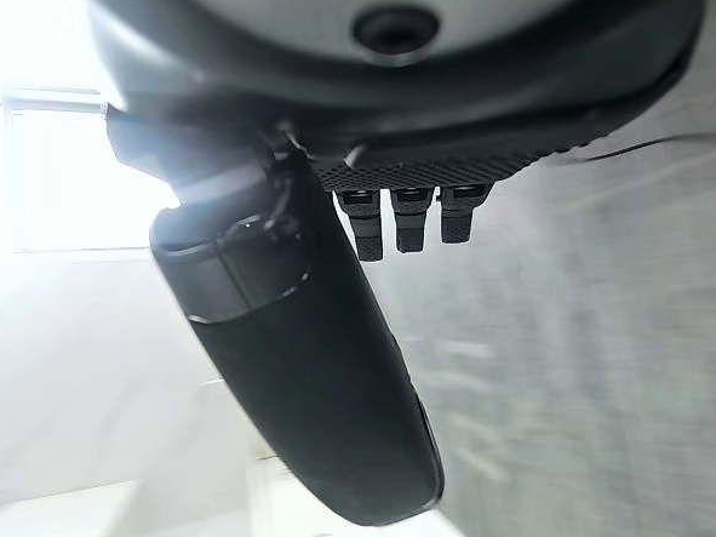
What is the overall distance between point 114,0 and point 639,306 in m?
0.857

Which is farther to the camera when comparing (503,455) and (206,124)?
(503,455)

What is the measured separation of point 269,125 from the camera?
55 mm

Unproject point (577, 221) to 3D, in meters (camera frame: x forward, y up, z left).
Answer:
(0.805, 0.104, -0.487)

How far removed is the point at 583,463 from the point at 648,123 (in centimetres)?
72.1

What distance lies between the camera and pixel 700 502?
58.4 centimetres

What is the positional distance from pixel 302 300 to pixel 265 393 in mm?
20

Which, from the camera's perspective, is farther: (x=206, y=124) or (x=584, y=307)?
(x=584, y=307)

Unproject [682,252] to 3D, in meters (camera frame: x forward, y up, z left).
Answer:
(0.610, 0.026, -0.551)

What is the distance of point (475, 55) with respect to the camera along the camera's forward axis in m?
0.049

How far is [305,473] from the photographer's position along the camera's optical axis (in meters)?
0.076

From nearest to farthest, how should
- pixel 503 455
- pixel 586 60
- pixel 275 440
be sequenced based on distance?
1. pixel 586 60
2. pixel 275 440
3. pixel 503 455

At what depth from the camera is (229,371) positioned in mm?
66

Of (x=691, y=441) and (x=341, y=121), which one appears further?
(x=691, y=441)

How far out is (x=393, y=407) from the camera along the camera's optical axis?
0.245ft

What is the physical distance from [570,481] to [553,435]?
103mm

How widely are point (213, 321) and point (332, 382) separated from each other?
24 mm

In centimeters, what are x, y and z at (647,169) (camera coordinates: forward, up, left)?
(66.0, 18.0, -52.7)

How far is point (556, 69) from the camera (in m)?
0.049

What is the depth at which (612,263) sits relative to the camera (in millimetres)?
730

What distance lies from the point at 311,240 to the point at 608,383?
899 mm

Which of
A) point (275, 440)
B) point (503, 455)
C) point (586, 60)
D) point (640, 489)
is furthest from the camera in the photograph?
point (503, 455)

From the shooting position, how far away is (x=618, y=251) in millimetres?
718
